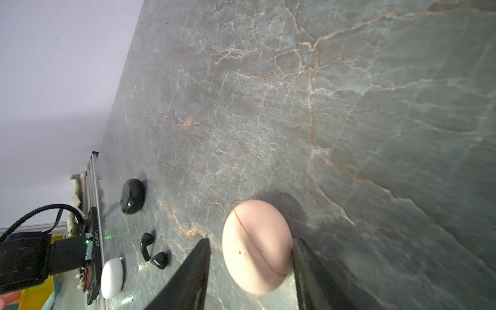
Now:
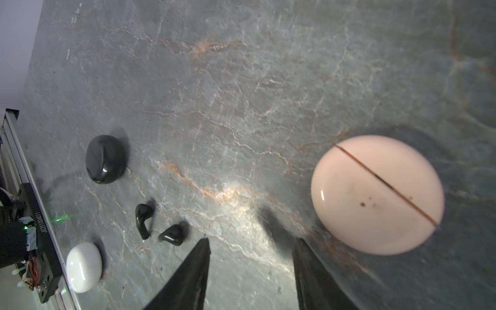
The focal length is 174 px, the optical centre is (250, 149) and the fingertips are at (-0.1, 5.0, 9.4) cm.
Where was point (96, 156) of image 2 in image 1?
[125, 194]
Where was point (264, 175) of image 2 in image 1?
[212, 220]
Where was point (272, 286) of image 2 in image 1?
out of view
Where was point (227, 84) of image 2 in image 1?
[198, 150]
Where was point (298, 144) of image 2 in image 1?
[231, 198]
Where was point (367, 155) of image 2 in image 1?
[245, 216]
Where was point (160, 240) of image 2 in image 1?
[150, 263]
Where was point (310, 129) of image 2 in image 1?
[238, 189]
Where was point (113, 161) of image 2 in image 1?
[135, 198]
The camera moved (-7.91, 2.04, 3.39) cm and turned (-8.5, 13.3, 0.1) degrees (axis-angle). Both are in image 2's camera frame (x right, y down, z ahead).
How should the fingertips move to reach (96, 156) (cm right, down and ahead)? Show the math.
Match in image 1: (125, 194)
Lens distortion: small
Corrected for the turn = (125, 194) rotated by (8.5, -13.3, -0.1) degrees = (56, 175)
Shift in x = 56 - 96 = -40 px
Pixels from centre = 56 - 250 = -194 px
Depth = (focal length * move right - pixels from centre * move ahead) / shift = (174 * (-7.91) - (-194) * 3.39) / (-40) = (-1376.34 - (-657.66)) / (-40) = -718.68 / (-40) = 18.0 cm
Right of the camera = (x - centre x) * depth / focal length = (96 - 250) * 18.0 / 174 = -15.9 cm
Down from the camera = (y - centre y) * depth / focal length = (156 - 149) * 18.0 / 174 = 0.7 cm
From the fingertips = (right, down, depth) - fingertips = (-15.9, 0.7, 18.0) - (-0.1, 5.0, 9.4) = (-15.8, -4.3, 8.6) cm
Would the fingertips close on that exact spot? no
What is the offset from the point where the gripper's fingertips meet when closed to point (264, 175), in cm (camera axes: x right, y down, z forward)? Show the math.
Match in image 1: (212, 220)
Lens distortion: small
Corrected for the turn = (212, 220) rotated by (8.5, -13.3, -0.1) degrees = (170, 196)
Shift in x = 170 - 264 = -94 px
Pixels from centre = 170 - 250 = -80 px
Depth = (focal length * move right - pixels from centre * move ahead) / shift = (174 * (-7.91) - (-80) * 3.39) / (-94) = (-1376.34 - (-271.2)) / (-94) = -1105.14 / (-94) = 11.8 cm
Right of the camera = (x - centre x) * depth / focal length = (264 - 250) * 11.8 / 174 = 0.9 cm
Down from the camera = (y - centre y) * depth / focal length = (175 - 149) * 11.8 / 174 = 1.8 cm
From the fingertips = (right, down, depth) - fingertips = (0.9, 1.8, 11.8) - (-0.1, 5.0, 9.4) = (1.0, -3.2, 2.4) cm
Would the fingertips close on that exact spot? no
